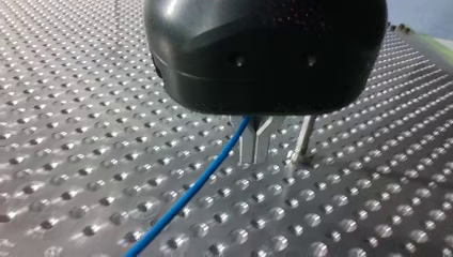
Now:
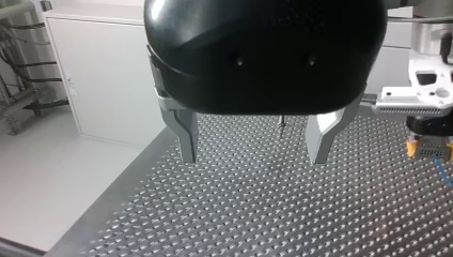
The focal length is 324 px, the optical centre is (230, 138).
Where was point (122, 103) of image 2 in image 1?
out of view
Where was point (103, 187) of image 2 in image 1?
out of view
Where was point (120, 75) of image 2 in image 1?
out of view
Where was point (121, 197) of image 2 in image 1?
out of view
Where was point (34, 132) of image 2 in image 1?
out of view
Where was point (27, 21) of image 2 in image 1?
out of view
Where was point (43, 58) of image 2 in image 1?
out of view
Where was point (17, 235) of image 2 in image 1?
out of view
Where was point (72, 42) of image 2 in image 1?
out of view
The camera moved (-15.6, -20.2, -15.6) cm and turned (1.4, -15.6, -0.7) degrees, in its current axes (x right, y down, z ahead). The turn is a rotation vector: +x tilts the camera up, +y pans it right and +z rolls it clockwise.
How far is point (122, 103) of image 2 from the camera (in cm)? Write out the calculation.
In image 1: out of view, so can't triangulate
Depth ≈ 173.0 cm
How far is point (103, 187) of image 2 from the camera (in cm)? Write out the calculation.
In image 1: out of view, so can't triangulate
Depth ≈ 161.5 cm
